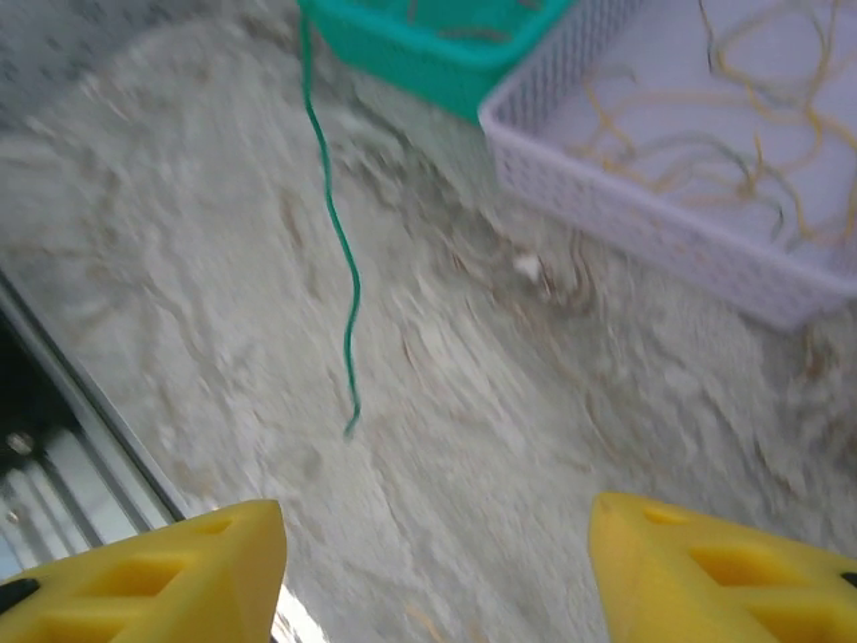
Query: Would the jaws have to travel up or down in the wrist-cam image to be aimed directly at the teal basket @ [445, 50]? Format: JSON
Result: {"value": "up"}
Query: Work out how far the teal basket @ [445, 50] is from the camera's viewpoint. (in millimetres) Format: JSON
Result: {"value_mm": 355}
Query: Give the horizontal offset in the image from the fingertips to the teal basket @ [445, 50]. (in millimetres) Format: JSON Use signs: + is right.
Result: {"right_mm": 10}
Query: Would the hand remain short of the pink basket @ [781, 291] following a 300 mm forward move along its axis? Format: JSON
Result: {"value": false}
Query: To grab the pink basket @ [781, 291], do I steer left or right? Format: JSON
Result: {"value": "right"}
